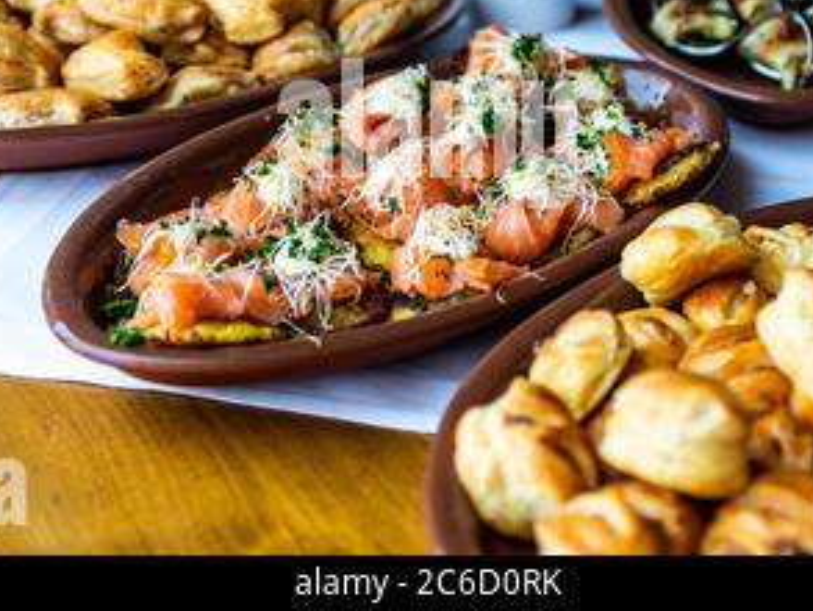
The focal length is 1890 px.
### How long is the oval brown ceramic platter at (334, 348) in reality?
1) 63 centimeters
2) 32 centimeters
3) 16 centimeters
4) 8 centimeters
2

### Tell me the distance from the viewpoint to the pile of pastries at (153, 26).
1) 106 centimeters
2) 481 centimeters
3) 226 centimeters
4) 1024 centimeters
1

